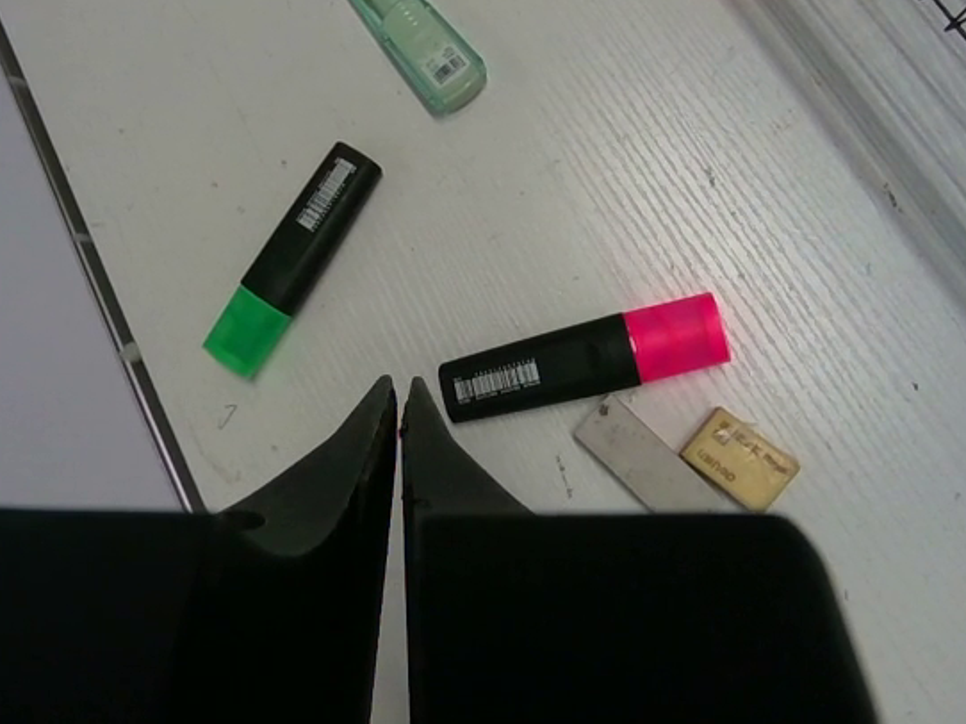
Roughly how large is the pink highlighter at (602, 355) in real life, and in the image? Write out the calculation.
True span ≈ 10.4 cm
Edges: (442, 396), (722, 326)
Span in the image = sqrt((722 - 442)^2 + (396 - 326)^2) = 289 px
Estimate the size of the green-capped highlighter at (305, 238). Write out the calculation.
True span ≈ 10.4 cm
Edges: (225, 364), (360, 154)
Span in the image = sqrt((360 - 225)^2 + (364 - 154)^2) = 250 px
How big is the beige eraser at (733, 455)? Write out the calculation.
True span ≈ 3.3 cm
Edges: (700, 430), (781, 491)
Span in the image = sqrt((781 - 700)^2 + (491 - 430)^2) = 101 px
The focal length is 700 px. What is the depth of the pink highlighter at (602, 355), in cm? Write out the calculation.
Distance = focal length * true span / span in the image = 700 * 10.4 / 289 = 25.2 cm
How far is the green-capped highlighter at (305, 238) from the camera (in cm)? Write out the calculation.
Distance = focal length * true span / span in the image = 700 * 10.4 / 250 = 29.1 cm
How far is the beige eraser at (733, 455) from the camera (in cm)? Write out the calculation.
Distance = focal length * true span / span in the image = 700 * 3.3 / 101 = 22.9 cm
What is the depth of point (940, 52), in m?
0.247
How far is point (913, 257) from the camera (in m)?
0.243
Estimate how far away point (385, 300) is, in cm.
29.1
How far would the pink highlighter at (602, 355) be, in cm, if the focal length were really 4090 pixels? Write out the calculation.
Distance = focal length * true span / span in the image = 4090 * 10.4 / 289 = 147.2 cm
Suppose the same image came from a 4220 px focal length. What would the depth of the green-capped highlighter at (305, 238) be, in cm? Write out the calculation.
Distance = focal length * true span / span in the image = 4220 * 10.4 / 250 = 175.6 cm
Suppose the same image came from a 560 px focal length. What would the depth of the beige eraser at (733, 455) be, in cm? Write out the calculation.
Distance = focal length * true span / span in the image = 560 * 3.3 / 101 = 18.3 cm
